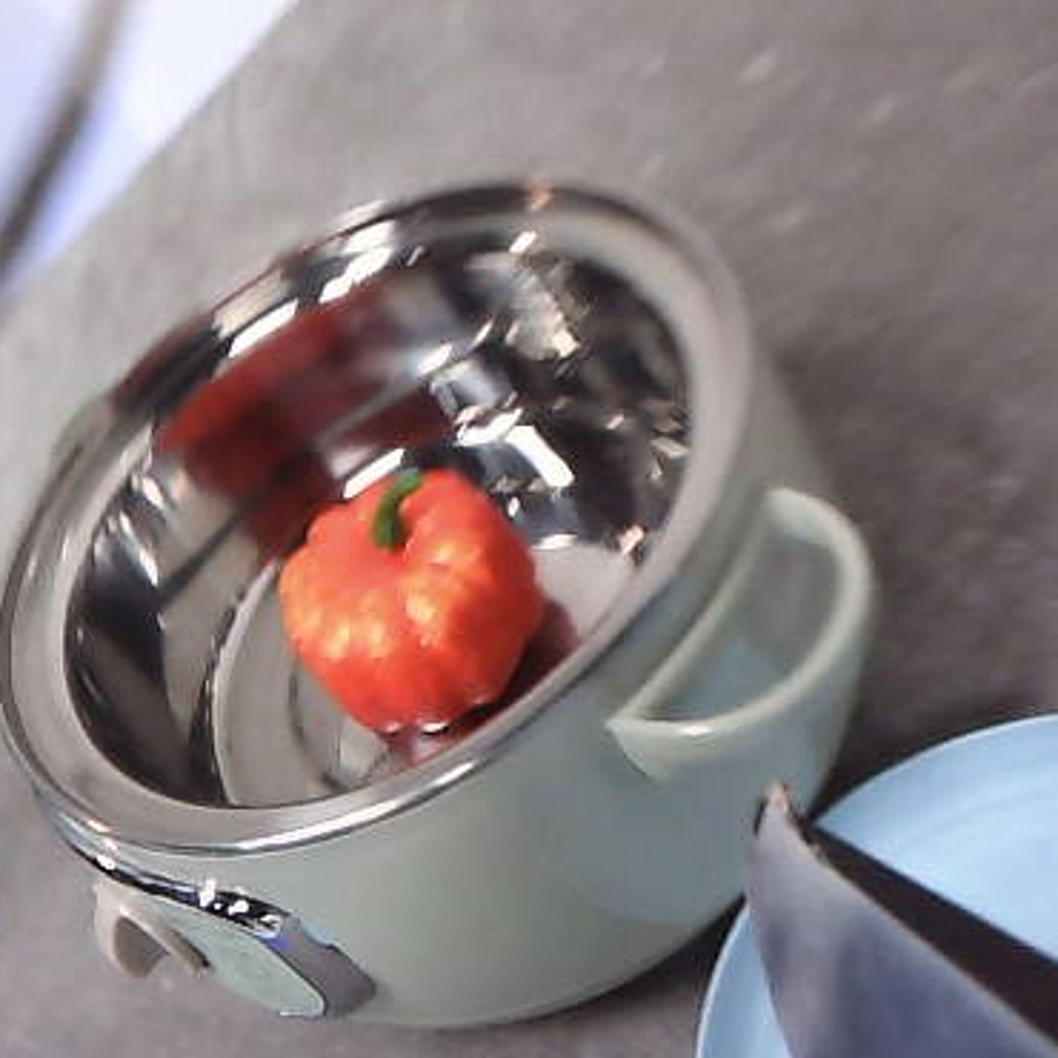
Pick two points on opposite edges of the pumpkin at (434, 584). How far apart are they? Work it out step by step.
Physical span ≈ 7.4 cm
Edges: (317, 683), (508, 523)
Span in the image = sqrt((508 - 317)^2 + (683 - 523)^2) = 249 px
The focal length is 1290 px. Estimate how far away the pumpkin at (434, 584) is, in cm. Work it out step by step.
Depth = focal length * physical span / span in the image = 1290 * 7.4 / 249 = 38.3 cm
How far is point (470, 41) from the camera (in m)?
0.745
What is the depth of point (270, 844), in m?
0.292
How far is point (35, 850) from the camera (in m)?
0.528
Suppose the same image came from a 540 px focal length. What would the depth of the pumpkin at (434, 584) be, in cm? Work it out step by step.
Depth = focal length * physical span / span in the image = 540 * 7.4 / 249 = 16.0 cm
